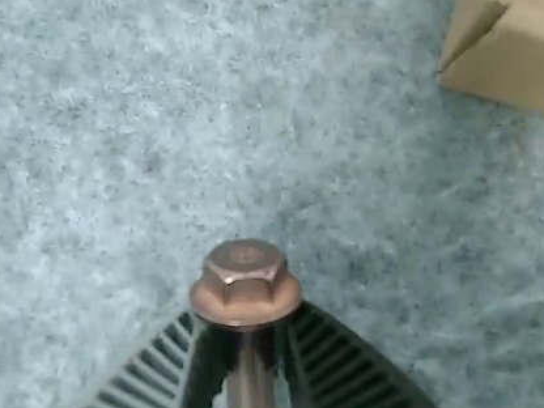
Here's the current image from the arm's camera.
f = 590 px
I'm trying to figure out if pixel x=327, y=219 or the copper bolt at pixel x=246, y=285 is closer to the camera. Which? the copper bolt at pixel x=246, y=285
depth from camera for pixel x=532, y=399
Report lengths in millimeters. approximately 154 millimeters
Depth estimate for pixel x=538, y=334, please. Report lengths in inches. approximately 6.2 inches
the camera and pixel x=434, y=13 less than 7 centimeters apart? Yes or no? no
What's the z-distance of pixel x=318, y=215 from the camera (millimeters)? approximately 161 millimeters
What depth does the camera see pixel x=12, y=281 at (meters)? approximately 0.153 meters
